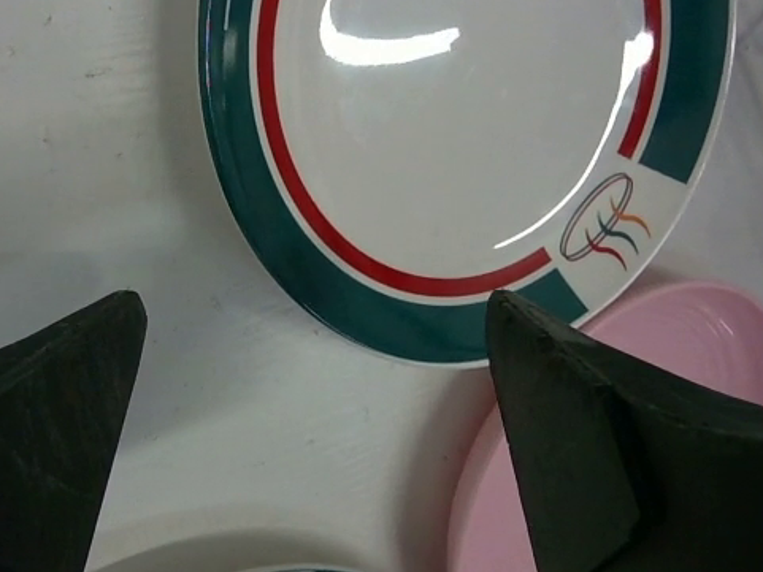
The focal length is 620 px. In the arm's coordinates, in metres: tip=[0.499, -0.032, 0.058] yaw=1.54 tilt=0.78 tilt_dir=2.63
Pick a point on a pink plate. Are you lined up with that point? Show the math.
Pink plate: at (701, 330)
Going straight down, the gripper lands at: (274, 275)
Gap right in the image ≈ 0.217 m
Gap up in the image ≈ -0.060 m
Image right, in the arm's axes = (cos(yaw), sin(yaw)) = (cos(1.54), sin(1.54)) = (0.031, 1.000)
Image up, in the arm's axes = (-sin(yaw), cos(yaw)) = (-1.000, 0.031)
Move = gap right * image right + gap up * image up = 0.217 * (0.031, 1.000) + (-0.060) * (-1.000, 0.031) = (0.067, 0.215) m
New position = tip + move = (0.499, -0.032) + (0.067, 0.215) = (0.566, 0.183) m
Distance to move = sqrt(0.067^2 + 0.215^2) = 0.225 m
Lined up (within 0.02 m)? 0.225 >= 0.02, so no
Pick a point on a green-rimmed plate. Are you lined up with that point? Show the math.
Green-rimmed plate: at (465, 45)
Going straight down, the gripper lands at: (274, 275)
Gap right in the image ≈ 0.074 m
Gap up in the image ≈ 0.065 m
Image right, in the arm's axes = (cos(yaw), sin(yaw)) = (cos(1.54), sin(1.54)) = (0.031, 1.000)
Image up, in the arm's axes = (-sin(yaw), cos(yaw)) = (-1.000, 0.031)
Move = gap right * image right + gap up * image up = 0.074 * (0.031, 1.000) + 0.065 * (-1.000, 0.031) = (-0.063, 0.076) m
New position = tip + move = (0.499, -0.032) + (-0.063, 0.076) = (0.436, 0.044) m
Distance to move = sqrt((-0.063)^2 + 0.076^2) = 0.099 m
Lined up (within 0.02 m)? 0.099 >= 0.02, so no
